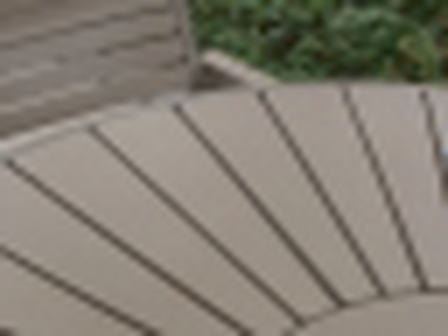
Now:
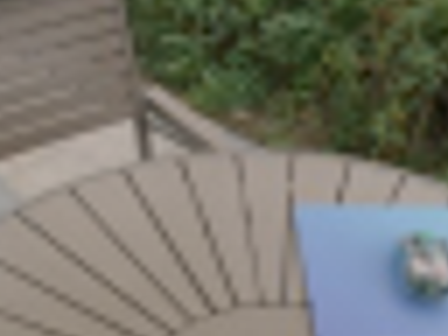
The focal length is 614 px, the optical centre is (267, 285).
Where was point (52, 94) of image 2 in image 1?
[85, 55]
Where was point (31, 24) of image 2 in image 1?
out of view
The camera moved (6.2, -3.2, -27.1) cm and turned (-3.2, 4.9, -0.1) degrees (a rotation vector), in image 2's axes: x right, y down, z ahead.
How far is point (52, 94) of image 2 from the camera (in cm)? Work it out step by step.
Same point in image 1: (85, 55)
Lens distortion: too large to triangulate
Depth by eye: about 108.2 cm
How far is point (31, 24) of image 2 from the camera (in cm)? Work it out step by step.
Same point in image 1: out of view, so can't triangulate
Depth by eye: about 101.3 cm
